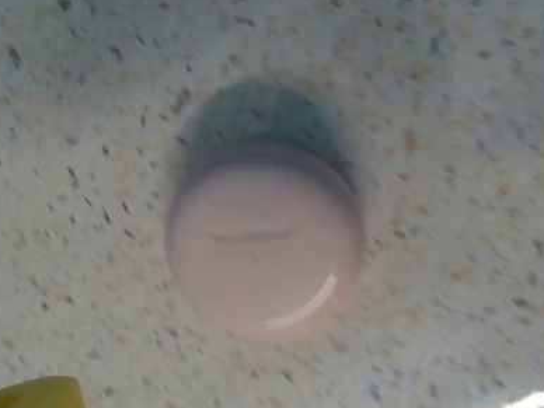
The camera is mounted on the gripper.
For the pink case located at [265, 240] versus point [255, 391], closer to the camera is the pink case located at [265, 240].
The estimated depth of point [27, 303] from the camera is 16.9 centimetres.
Of point [376, 258] and point [58, 283], the more distant from the viewpoint is point [58, 283].
